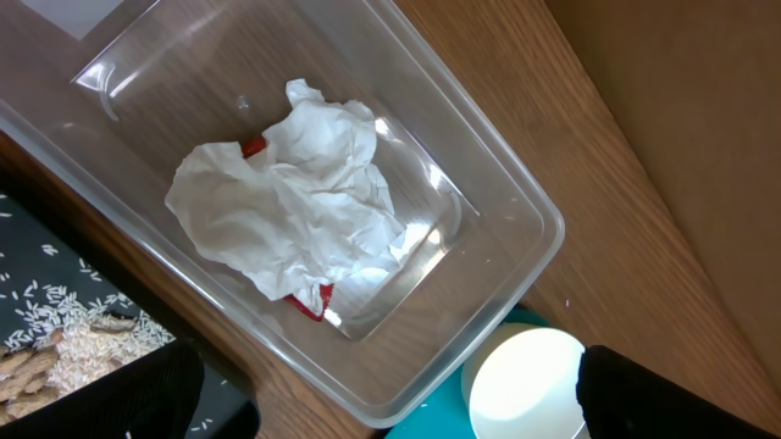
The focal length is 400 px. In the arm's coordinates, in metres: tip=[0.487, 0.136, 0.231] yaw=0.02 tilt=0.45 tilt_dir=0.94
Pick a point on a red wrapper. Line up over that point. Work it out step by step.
Red wrapper: at (313, 303)
Where the gripper would land: (315, 242)
Offset right in the picture: about -0.002 m
Offset up in the picture: about -0.043 m
Picture right, in the arm's axes = (cos(yaw), sin(yaw)) = (cos(0.02), sin(0.02)) = (1.000, 0.020)
Picture up, in the arm's axes = (-sin(yaw), cos(yaw)) = (-0.020, 1.000)
Move = offset right * picture right + offset up * picture up = -0.002 * (1.000, 0.020) + (-0.043) * (-0.020, 1.000) = (-0.001, -0.043) m
Goal = tip + move = (0.487, 0.136) + (-0.001, -0.043) = (0.486, 0.093) m
Distance to move = sqrt((-0.001)^2 + (-0.043)^2) = 0.043 m
Lined up before moving (within 0.02 m)? 0.043 >= 0.02, so no
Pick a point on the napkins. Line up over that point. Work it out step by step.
Napkins: at (293, 194)
Where the gripper would land: (315, 242)
Offset right in the picture: about -0.013 m
Offset up in the picture: about 0.032 m
Picture right, in the arm's axes = (cos(yaw), sin(yaw)) = (cos(0.02), sin(0.02)) = (1.000, 0.020)
Picture up, in the arm's axes = (-sin(yaw), cos(yaw)) = (-0.020, 1.000)
Move = offset right * picture right + offset up * picture up = -0.013 * (1.000, 0.020) + 0.032 * (-0.020, 1.000) = (-0.014, 0.032) m
Goal = tip + move = (0.487, 0.136) + (-0.014, 0.032) = (0.473, 0.168) m
Distance to move = sqrt((-0.014)^2 + 0.032^2) = 0.035 m
Lined up before moving (within 0.02 m)? 0.035 >= 0.02, so no
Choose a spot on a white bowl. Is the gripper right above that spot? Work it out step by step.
White bowl: at (525, 384)
Where the gripper would land: (315, 242)
Offset right in the picture: about 0.193 m
Offset up in the picture: about -0.147 m
Picture right, in the arm's axes = (cos(yaw), sin(yaw)) = (cos(0.02), sin(0.02)) = (1.000, 0.020)
Picture up, in the arm's axes = (-sin(yaw), cos(yaw)) = (-0.020, 1.000)
Move = offset right * picture right + offset up * picture up = 0.193 * (1.000, 0.020) + (-0.147) * (-0.020, 1.000) = (0.196, -0.143) m
Goal = tip + move = (0.487, 0.136) + (0.196, -0.143) = (0.683, -0.007) m
Distance to move = sqrt(0.196^2 + (-0.143)^2) = 0.243 m
Lined up (within 0.02 m)? 0.243 >= 0.02, so no
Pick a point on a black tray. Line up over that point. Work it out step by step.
Black tray: at (29, 244)
Where the gripper would land: (315, 242)
Offset right in the picture: about -0.190 m
Offset up in the picture: about -0.003 m
Picture right, in the arm's axes = (cos(yaw), sin(yaw)) = (cos(0.02), sin(0.02)) = (1.000, 0.020)
Picture up, in the arm's axes = (-sin(yaw), cos(yaw)) = (-0.020, 1.000)
Move = offset right * picture right + offset up * picture up = -0.190 * (1.000, 0.020) + (-0.003) * (-0.020, 1.000) = (-0.190, -0.007) m
Goal = tip + move = (0.487, 0.136) + (-0.190, -0.007) = (0.297, 0.129) m
Distance to move = sqrt((-0.190)^2 + (-0.007)^2) = 0.190 m
Lined up before moving (within 0.02 m)? 0.190 >= 0.02, so no
